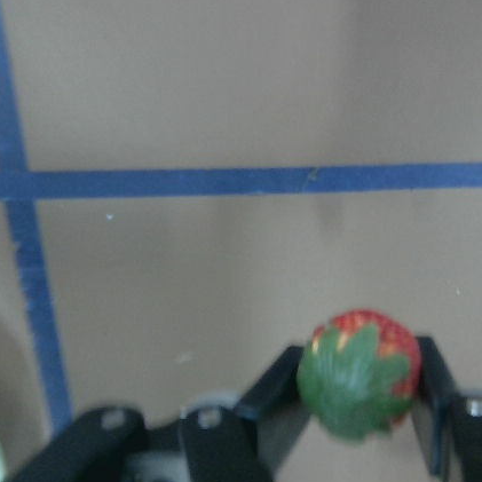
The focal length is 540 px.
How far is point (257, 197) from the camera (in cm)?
19.4
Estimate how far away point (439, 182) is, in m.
0.205
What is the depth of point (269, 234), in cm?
20.0
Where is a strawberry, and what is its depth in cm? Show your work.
Pixel: (357, 378)
Edges: (328, 430), (390, 319)
Span in pixels = √((390 - 328)² + (430 - 319)²) = 127 px
Real span ≈ 3.1 cm
Distance = focal length × real span / span in pixels = 540 × 3.1 / 127 = 13.2 cm
